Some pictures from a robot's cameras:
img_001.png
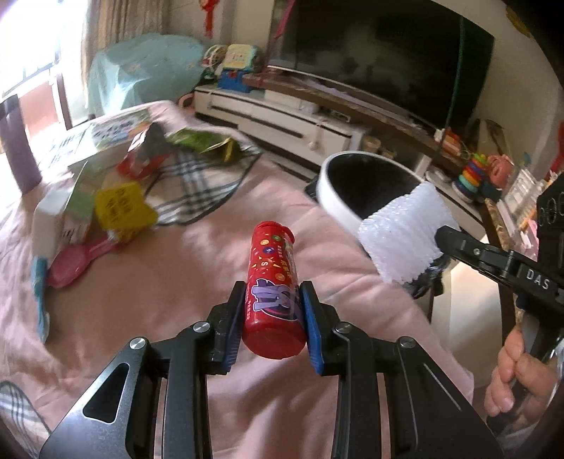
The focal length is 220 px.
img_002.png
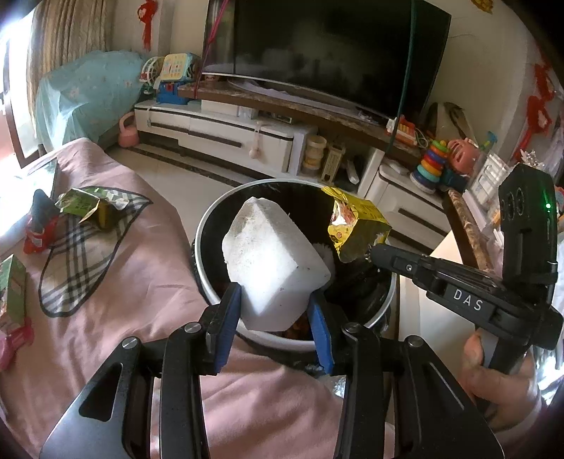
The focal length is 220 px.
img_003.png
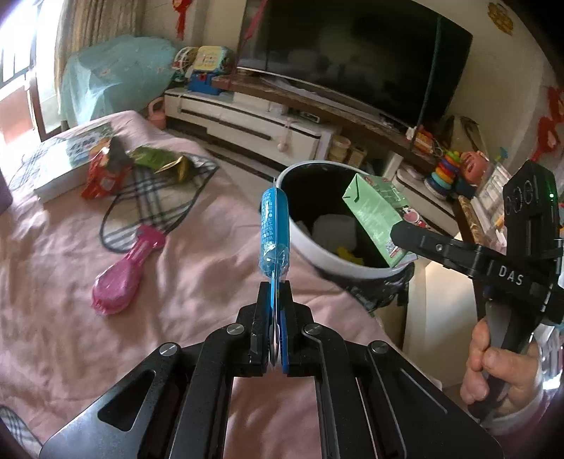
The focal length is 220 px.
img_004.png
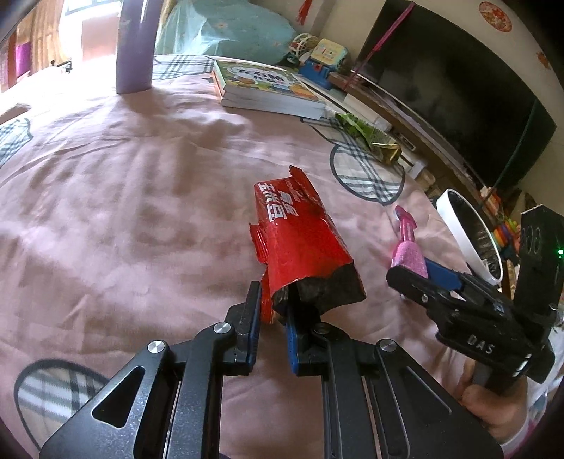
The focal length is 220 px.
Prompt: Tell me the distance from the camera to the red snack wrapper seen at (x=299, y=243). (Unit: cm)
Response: 7.7

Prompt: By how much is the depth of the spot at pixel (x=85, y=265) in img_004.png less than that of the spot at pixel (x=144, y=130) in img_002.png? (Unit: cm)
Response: 111.2

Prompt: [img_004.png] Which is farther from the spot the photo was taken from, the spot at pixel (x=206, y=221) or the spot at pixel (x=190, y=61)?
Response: spot at pixel (x=190, y=61)

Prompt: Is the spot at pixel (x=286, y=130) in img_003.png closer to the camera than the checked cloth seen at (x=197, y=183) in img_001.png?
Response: no

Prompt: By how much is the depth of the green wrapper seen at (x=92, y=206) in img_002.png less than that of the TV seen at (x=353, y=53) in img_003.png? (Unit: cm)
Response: 57.5

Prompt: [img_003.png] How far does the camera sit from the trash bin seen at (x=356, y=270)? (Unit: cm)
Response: 19.5

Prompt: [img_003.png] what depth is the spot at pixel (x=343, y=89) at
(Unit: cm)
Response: 92.3

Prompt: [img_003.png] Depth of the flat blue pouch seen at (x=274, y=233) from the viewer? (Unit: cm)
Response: 10.5

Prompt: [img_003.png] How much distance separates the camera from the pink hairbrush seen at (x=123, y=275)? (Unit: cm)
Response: 15.9

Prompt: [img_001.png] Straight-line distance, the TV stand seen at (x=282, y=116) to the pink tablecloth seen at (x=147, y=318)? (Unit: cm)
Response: 116.3

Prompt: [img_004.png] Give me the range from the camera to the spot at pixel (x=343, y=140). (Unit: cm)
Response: 28.5

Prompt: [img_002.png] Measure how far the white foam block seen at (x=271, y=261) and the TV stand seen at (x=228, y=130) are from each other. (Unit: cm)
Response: 105.4

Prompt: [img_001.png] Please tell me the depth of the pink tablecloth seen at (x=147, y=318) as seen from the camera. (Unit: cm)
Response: 14.0

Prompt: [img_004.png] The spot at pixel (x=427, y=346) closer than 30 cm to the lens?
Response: yes

